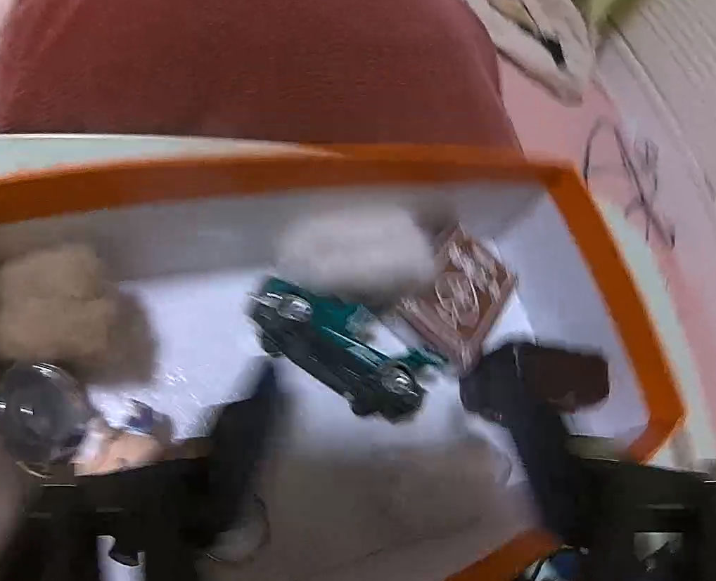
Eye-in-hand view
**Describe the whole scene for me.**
A shallow box with a white inside holds a mix of small things, including a toy car, a brown square item with a pale design, and some fluffy objects. Dark gripper fingers reach in from the bottom of the view. Reddish fabric lies beyond the box, and a pink surface with a few other items is off to the right.

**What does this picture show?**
A blurry view from above of a gripper reaching into an open box of small assorted objects.

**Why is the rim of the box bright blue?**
It isn't blue; the rim is orange.

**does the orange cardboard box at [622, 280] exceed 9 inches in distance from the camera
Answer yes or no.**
no

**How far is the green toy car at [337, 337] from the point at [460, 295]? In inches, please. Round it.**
about 2 inches

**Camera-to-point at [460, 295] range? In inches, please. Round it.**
about 7 inches

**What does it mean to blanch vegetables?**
Boil them briefly, then cool them in ice water.

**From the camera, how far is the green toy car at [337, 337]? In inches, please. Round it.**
about 6 inches

